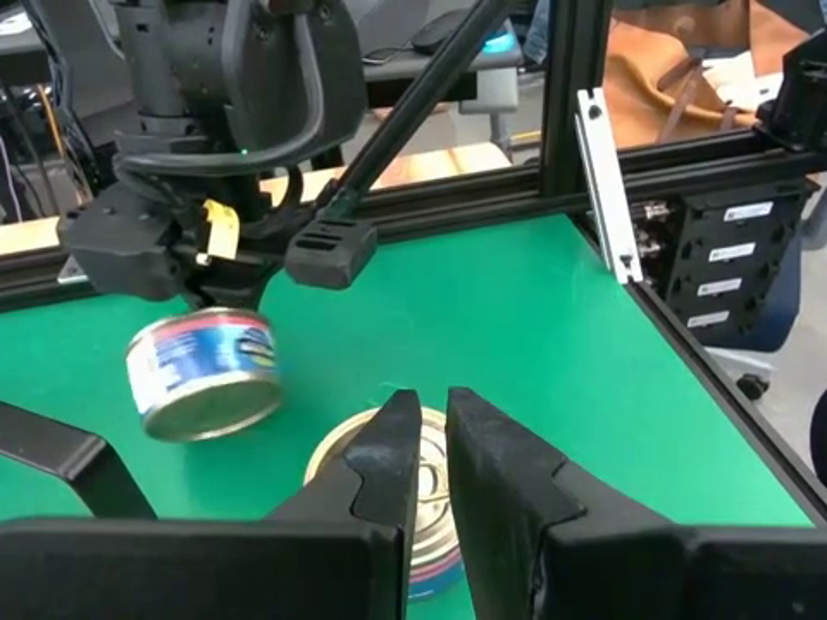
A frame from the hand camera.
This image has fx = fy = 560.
Give the depth of the tin relative to the camera.
Depth: 28.3 centimeters.
For a two-finger grasp, how wide is the tin?
7.7 centimeters or so.
